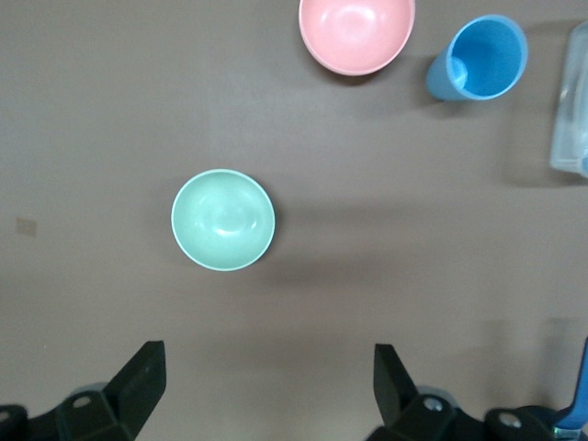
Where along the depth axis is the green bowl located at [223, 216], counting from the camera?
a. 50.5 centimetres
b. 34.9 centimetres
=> a.
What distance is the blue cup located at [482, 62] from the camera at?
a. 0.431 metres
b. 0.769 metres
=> a.
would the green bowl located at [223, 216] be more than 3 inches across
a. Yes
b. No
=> a.
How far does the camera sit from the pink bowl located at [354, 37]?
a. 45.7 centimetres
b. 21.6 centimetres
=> a.
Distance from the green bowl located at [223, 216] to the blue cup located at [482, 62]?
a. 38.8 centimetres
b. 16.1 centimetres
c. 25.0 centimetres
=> a.
